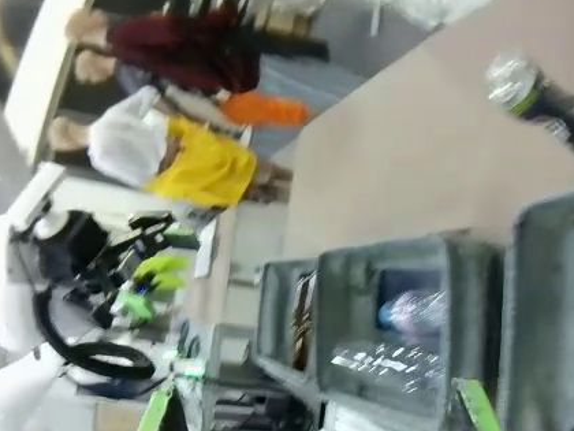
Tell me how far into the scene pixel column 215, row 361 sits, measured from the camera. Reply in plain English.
Approximately 2.27 m.
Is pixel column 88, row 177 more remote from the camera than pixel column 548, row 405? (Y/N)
Y
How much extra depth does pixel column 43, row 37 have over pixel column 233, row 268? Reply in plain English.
About 2.41 m.
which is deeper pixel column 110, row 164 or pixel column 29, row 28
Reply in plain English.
Pixel column 29, row 28 is further.
